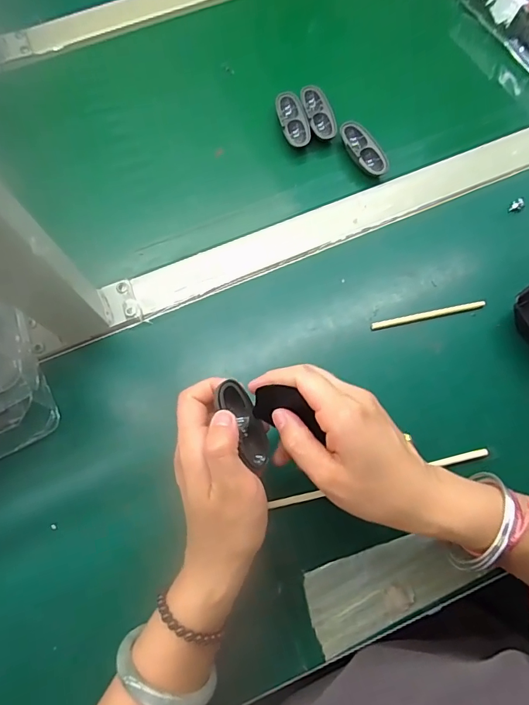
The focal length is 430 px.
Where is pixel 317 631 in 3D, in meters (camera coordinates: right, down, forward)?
(0.039, 0.203, 0.314)

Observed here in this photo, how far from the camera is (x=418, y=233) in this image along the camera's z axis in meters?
0.404

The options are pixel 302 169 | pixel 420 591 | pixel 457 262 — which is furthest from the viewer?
pixel 302 169

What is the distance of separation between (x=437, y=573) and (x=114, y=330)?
324 mm

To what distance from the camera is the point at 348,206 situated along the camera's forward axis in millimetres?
413

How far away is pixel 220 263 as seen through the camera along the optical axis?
40.3cm

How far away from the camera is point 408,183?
420 mm

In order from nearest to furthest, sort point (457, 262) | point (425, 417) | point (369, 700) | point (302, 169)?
point (369, 700) < point (425, 417) < point (457, 262) < point (302, 169)

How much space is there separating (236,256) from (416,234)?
171mm

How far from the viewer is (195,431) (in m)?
0.268

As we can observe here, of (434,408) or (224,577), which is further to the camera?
(434,408)

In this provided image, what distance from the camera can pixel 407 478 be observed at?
25.6cm

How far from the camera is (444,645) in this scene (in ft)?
1.243

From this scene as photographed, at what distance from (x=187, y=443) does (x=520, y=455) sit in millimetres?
267

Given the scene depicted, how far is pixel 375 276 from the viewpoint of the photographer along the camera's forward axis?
0.395 metres

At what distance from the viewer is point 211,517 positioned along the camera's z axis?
0.252m

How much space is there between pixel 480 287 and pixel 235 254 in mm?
225

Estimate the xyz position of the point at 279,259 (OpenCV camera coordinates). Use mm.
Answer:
(14, -86, 401)

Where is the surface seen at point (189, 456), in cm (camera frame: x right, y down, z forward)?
(-4.6, 6.3, 26.3)

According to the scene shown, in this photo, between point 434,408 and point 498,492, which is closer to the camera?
point 498,492

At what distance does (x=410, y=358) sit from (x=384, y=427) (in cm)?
13.0

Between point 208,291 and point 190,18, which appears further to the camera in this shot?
point 190,18

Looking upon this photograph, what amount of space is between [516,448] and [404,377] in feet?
0.336
